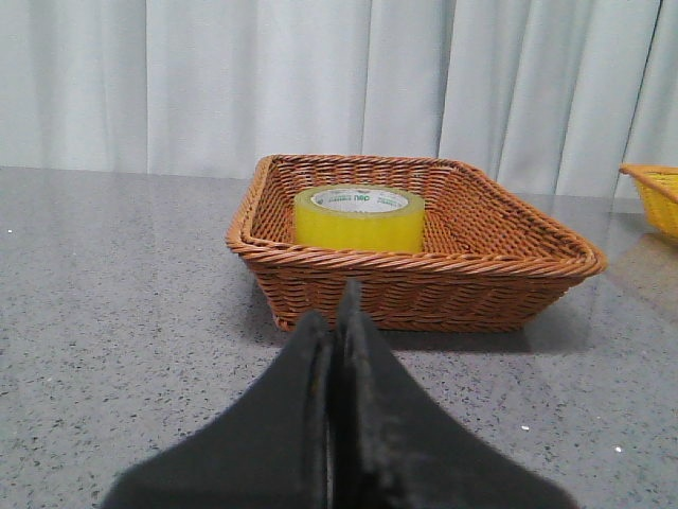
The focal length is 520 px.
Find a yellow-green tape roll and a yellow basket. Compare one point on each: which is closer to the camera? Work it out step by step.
Yellow-green tape roll: pixel (342, 216), depth ~ 38.9 cm
Yellow basket: pixel (655, 180), depth ~ 58.5 cm
Compare the depths: 38.9 < 58.5
Closer to the camera: yellow-green tape roll
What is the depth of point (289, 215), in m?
0.572
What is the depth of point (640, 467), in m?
0.245
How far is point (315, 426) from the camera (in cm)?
7.9
